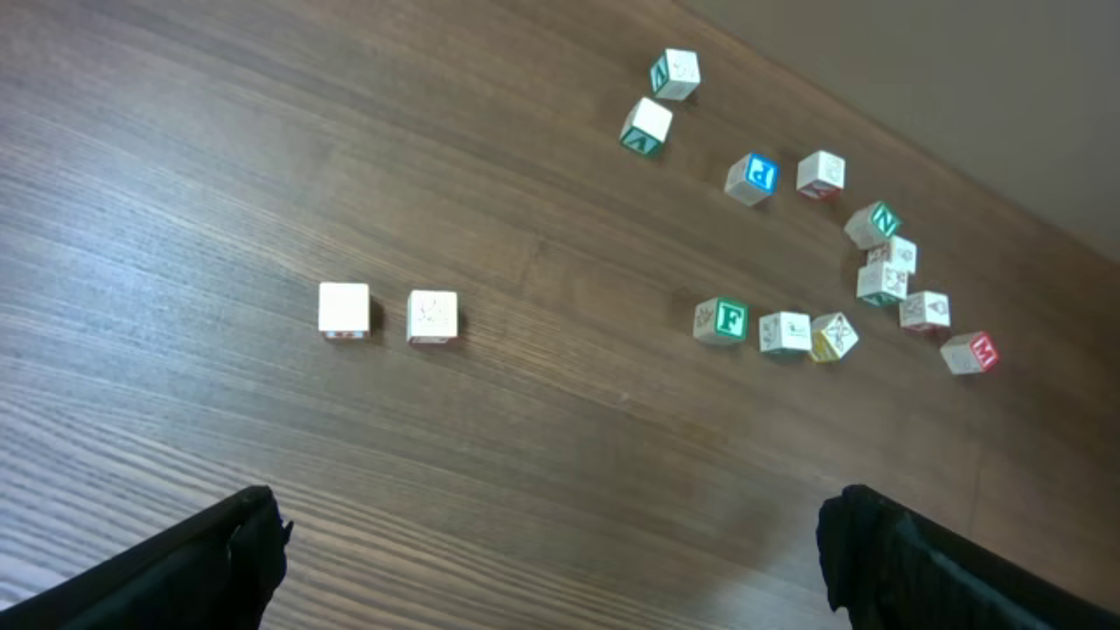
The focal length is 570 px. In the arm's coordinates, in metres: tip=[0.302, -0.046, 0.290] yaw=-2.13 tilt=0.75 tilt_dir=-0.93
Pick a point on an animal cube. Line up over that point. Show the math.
Animal cube: pixel (721, 314)
Where the gripper would land: (410, 467)
Gap right in the image ≈ 0.227 m
Gap up in the image ≈ 0.117 m
Image right, in the arm's axes = (cos(yaw), sin(yaw)) = (cos(-2.13), sin(-2.13)) = (-0.531, -0.848)
Image up, in the arm's axes = (-sin(yaw), cos(yaw)) = (0.848, -0.531)
Move = gap right × image right + gap up × image up = 0.227 × (-0.531, -0.848) + 0.117 × (0.848, -0.531) = (-0.021, -0.255) m
New position = tip + move = (0.302, -0.046) + (-0.021, -0.255) = (0.281, -0.301) m
Length of the move = √((-0.021)² + (-0.255)²) = 0.256 m
Lined up to begin with (within 0.02 m)? 0.256 ≥ 0.02, so no
